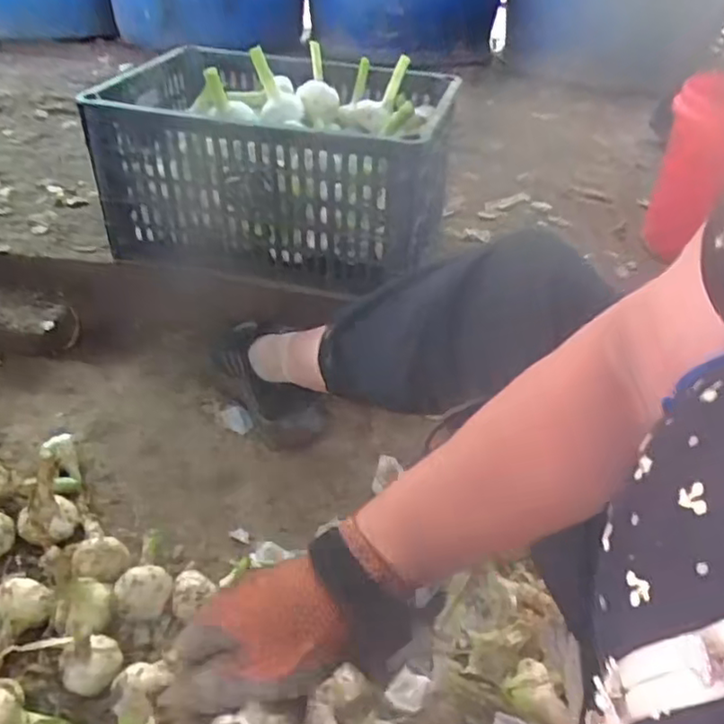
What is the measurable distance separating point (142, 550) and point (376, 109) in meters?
0.617

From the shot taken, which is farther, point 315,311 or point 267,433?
point 315,311

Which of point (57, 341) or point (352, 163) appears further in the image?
point (57, 341)

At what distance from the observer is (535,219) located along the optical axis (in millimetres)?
1046

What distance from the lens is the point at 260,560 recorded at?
2.156 feet

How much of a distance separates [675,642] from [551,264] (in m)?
0.401

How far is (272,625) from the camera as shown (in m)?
0.318

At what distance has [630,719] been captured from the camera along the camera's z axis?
17.4 cm

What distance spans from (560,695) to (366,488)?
1.033 feet

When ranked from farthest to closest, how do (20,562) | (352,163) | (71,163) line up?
(71,163) → (352,163) → (20,562)

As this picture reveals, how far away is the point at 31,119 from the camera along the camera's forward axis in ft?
4.509

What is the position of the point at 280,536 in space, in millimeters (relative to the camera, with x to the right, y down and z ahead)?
(-88, 189, 698)

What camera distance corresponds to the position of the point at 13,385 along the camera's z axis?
863 millimetres

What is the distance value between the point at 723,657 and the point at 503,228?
3.142 ft

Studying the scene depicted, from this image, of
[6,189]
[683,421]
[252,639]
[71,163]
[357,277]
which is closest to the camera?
[683,421]

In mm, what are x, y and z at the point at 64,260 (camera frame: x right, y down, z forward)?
(-435, -148, 941)

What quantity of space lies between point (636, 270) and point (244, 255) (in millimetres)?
579

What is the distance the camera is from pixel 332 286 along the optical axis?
0.861 meters

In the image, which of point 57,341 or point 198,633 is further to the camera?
point 57,341

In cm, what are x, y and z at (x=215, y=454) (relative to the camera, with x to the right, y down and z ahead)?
(-17.4, 10.9, 76.3)

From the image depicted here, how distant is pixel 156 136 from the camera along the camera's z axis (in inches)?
32.37

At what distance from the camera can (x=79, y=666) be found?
533mm

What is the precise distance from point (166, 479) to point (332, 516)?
19.1 centimetres
